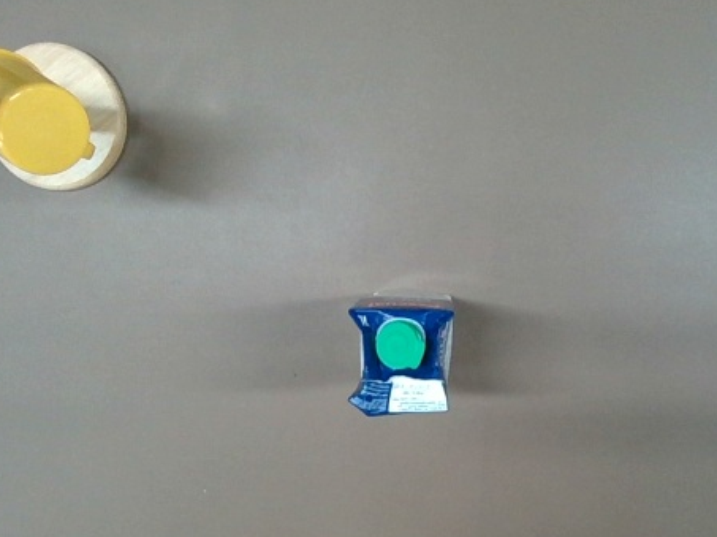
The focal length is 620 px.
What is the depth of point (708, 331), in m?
0.59
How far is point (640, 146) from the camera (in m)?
0.56
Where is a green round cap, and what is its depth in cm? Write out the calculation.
Pixel: (399, 335)
Edge pixels: (400, 319), (400, 369)
Apparent span = 369 − 319 = 50 px
Physical span ≈ 3.2 cm
Depth = focal length × physical span ÷ apparent span = 620 × 3.2 ÷ 50 = 39.7 cm
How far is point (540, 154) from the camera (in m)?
0.57
